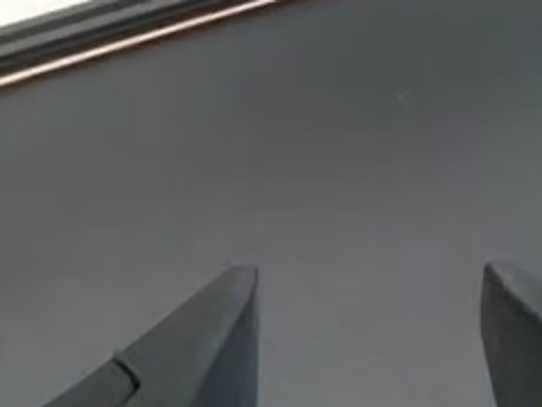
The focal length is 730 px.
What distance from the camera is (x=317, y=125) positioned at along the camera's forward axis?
1.334 feet

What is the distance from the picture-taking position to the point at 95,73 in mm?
426

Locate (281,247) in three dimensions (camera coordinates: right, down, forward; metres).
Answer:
(0.006, 0.022, 0.379)

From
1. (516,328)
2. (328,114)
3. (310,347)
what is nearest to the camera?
(516,328)

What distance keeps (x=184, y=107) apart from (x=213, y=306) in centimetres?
33.4

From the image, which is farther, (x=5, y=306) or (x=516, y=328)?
(x=5, y=306)

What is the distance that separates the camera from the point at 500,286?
9.8cm

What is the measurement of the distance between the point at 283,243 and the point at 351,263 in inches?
1.43

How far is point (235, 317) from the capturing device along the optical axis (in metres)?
0.086

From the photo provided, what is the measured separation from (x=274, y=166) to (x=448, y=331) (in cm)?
12.5

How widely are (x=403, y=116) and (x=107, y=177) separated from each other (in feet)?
0.544

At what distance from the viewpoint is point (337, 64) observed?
0.422m

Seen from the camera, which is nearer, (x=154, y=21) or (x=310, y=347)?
(x=310, y=347)

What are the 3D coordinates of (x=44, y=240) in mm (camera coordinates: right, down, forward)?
(-117, 19, 385)

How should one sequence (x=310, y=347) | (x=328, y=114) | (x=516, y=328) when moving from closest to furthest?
(x=516, y=328)
(x=310, y=347)
(x=328, y=114)

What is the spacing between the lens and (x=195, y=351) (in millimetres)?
77

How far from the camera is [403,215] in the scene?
1.257 feet

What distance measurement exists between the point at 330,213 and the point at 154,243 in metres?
0.093

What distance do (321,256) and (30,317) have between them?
147mm

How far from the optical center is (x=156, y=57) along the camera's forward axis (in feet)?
1.407

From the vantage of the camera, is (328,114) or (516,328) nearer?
(516,328)

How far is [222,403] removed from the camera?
0.079 metres

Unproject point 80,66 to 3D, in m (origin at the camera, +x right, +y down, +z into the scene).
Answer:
(-0.110, -0.080, 0.427)
